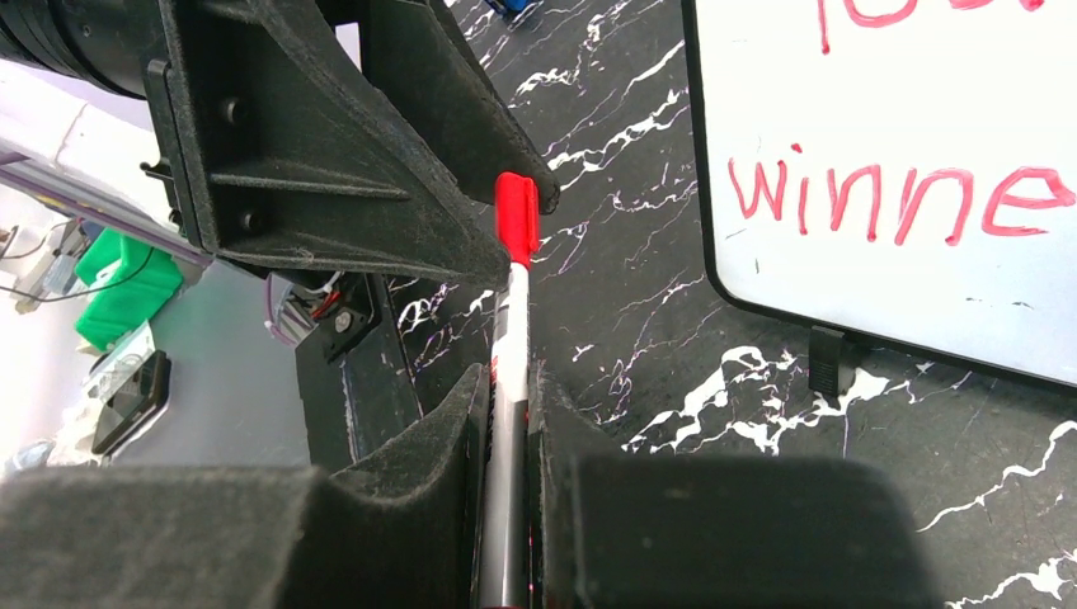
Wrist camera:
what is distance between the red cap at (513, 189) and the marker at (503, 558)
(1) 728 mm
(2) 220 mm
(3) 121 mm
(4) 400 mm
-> (3)
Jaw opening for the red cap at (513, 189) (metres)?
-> 0.014 m
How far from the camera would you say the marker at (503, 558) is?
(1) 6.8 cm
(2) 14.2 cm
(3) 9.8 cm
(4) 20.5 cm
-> (3)
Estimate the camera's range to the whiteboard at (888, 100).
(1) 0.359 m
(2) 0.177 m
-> (2)
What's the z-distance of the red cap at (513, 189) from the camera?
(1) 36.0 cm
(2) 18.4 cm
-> (2)
